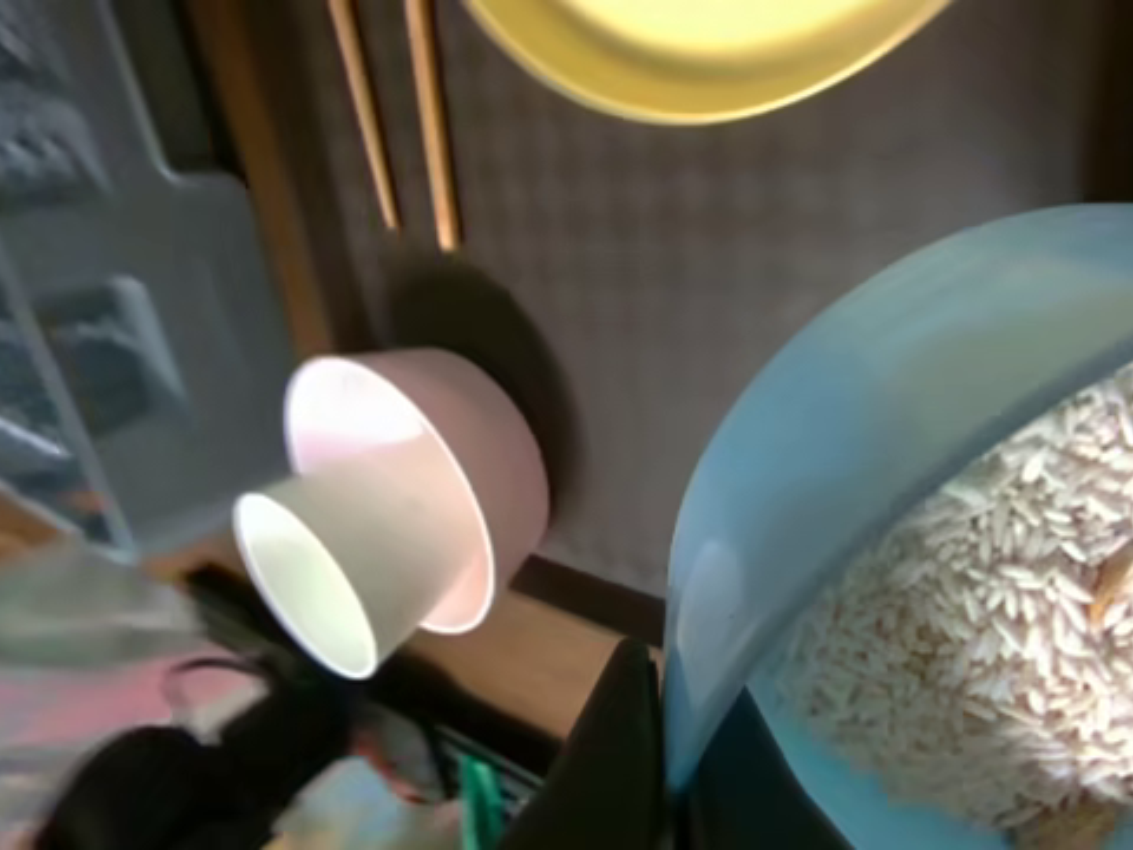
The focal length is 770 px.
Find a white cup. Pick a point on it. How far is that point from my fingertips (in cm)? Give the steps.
Where the fingertips would meet: pixel (652, 702), depth ≈ 9.5 cm
White cup: pixel (359, 534), depth ≈ 26.1 cm
Forward = object depth - fingertip depth = 26.1 - 9.5 = 16.6 cm
Right of the fingertips ≈ -10.0 cm
Down from the fingertips ≈ 0.4 cm
Straight-line distance = √(forward² + right² + down²) = √(16.6² + (-10.0)² + 0.4²) = 19.4 cm
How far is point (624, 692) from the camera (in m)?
0.076
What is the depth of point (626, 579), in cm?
30.8
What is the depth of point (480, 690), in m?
0.424
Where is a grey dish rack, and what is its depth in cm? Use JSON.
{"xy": [102, 357], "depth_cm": 32.6}
